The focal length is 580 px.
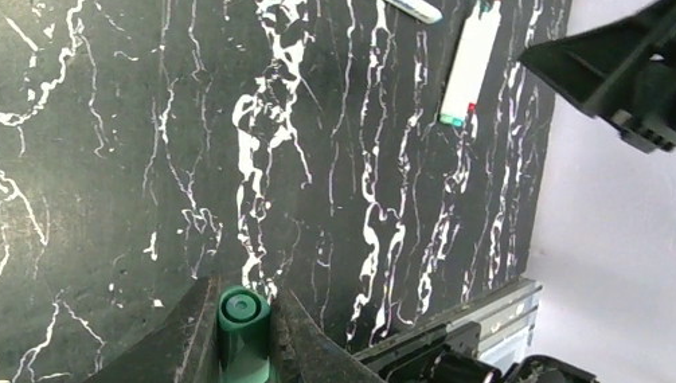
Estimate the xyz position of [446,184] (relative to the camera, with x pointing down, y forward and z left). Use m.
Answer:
(-0.006, 0.576, -0.101)

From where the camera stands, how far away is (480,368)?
1.944 feet

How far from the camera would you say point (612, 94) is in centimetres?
39.4

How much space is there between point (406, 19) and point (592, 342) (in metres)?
0.556

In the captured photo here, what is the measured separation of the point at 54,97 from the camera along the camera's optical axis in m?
0.249

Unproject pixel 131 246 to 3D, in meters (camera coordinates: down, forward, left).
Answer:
(0.029, 0.296, 0.110)

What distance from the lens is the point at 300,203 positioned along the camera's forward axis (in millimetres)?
404

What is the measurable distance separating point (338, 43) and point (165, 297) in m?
0.206

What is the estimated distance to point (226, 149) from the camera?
0.339 m

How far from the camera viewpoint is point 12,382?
25.4cm

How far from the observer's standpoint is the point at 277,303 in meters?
0.121

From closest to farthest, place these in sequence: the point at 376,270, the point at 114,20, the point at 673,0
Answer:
the point at 114,20 < the point at 673,0 < the point at 376,270

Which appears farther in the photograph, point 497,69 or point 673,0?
point 497,69

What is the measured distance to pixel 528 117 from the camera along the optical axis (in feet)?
2.312

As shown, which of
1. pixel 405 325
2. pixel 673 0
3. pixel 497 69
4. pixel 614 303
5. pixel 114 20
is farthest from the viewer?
pixel 614 303

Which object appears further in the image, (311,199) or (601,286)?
(601,286)

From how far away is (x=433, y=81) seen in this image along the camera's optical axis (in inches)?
20.35

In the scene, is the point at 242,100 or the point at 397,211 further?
the point at 397,211

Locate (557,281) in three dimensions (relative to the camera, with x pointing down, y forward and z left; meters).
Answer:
(0.123, 0.829, -0.292)

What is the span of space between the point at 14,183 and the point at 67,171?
2.6 centimetres

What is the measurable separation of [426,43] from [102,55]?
0.985 ft

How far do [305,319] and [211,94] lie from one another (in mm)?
233

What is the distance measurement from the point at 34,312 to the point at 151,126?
0.359 feet
